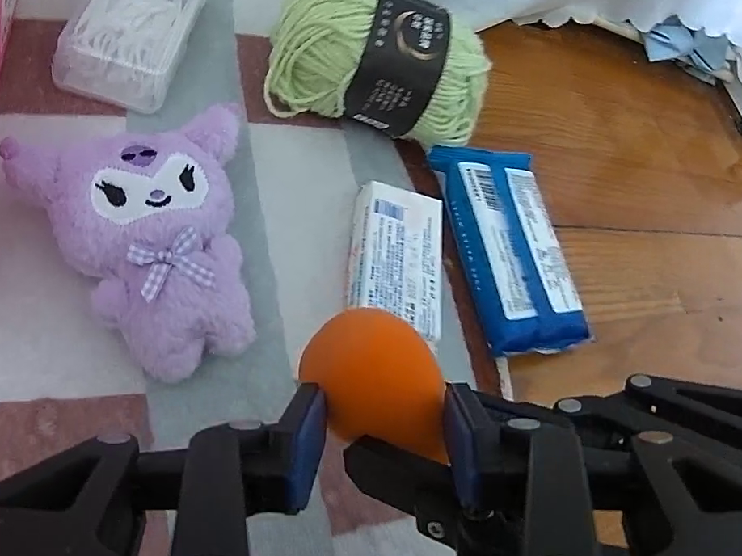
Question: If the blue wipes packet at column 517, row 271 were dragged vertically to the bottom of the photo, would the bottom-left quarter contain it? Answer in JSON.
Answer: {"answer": "no"}

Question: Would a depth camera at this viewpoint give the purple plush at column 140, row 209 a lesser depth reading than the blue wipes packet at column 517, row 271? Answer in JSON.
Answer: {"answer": "yes"}

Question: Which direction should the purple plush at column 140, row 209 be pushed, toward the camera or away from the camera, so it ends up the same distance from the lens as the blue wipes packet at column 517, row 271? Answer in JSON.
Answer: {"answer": "away from the camera"}

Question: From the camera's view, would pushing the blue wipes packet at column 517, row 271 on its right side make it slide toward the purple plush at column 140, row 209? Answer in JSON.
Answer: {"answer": "yes"}

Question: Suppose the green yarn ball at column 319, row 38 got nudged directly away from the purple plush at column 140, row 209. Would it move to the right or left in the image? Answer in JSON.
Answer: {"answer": "right"}

